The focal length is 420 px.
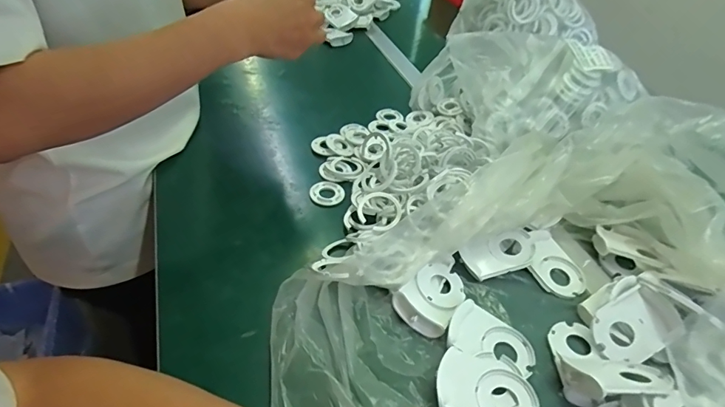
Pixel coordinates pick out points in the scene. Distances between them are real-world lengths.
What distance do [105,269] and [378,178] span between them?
1.278ft

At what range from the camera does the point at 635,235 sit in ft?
1.751

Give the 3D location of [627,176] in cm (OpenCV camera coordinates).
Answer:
(31.6, -3.1, 51.3)

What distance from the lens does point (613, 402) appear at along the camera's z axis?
36.2 cm

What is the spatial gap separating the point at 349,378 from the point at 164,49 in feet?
1.060

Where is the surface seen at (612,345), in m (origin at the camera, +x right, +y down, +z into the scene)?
(0.238, 0.136, 0.402)

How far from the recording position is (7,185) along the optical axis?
0.465 metres

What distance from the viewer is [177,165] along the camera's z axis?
561mm

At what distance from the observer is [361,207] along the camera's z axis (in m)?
0.492

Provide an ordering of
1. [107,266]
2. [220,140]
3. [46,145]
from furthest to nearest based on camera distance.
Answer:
[220,140] > [107,266] > [46,145]

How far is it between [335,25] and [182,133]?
509mm

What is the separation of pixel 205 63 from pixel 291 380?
0.974 ft

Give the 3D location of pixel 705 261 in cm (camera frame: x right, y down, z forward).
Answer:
(30.8, 5.3, 38.6)

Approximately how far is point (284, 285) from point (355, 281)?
0.071m

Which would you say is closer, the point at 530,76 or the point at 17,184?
the point at 17,184

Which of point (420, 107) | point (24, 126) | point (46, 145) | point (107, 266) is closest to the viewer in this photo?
point (24, 126)

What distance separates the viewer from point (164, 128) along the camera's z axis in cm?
57.7

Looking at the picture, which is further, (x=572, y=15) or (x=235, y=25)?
(x=572, y=15)

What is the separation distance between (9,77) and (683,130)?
0.678 meters

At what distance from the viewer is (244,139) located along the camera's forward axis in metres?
0.618

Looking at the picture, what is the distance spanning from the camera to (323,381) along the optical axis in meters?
0.340

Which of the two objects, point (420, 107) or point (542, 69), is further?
point (420, 107)

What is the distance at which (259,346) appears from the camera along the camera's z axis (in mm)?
379
